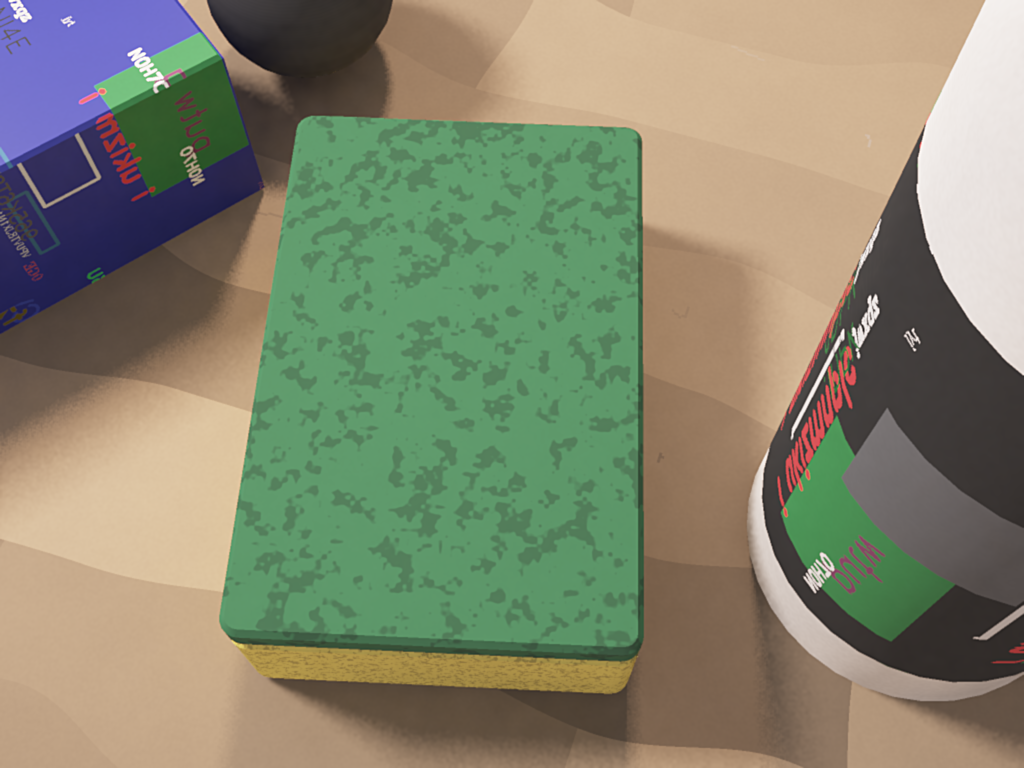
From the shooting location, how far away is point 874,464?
150 mm

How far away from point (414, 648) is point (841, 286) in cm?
11.7

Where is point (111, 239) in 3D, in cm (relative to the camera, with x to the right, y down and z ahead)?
(-7.9, -2.8, 23.3)

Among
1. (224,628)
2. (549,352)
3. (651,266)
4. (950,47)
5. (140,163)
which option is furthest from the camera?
(950,47)

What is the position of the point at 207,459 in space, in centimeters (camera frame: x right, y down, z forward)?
(-5.7, 1.4, 22.3)

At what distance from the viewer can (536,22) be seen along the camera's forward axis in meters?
0.27

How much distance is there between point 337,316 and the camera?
0.20 m

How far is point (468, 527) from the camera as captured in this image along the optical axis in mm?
185

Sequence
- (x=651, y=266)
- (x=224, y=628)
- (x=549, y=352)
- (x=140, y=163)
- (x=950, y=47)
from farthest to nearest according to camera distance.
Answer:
1. (x=950, y=47)
2. (x=651, y=266)
3. (x=140, y=163)
4. (x=549, y=352)
5. (x=224, y=628)

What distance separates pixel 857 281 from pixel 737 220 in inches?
3.93

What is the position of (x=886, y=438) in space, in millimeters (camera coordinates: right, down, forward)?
(46, 7, 144)

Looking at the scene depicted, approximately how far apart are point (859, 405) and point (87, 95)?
0.471ft

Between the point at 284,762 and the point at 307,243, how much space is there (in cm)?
8.9

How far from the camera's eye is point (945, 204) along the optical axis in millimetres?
117

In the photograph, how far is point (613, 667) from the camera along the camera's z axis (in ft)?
0.60

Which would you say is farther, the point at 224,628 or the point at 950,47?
the point at 950,47

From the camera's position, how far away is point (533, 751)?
0.652 feet

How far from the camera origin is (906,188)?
13.0 centimetres

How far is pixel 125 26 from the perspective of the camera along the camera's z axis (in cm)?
21.7

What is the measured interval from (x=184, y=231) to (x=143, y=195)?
0.02m

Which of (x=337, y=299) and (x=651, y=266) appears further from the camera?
(x=651, y=266)

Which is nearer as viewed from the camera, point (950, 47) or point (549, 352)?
point (549, 352)

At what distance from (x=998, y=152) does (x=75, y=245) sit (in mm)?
176
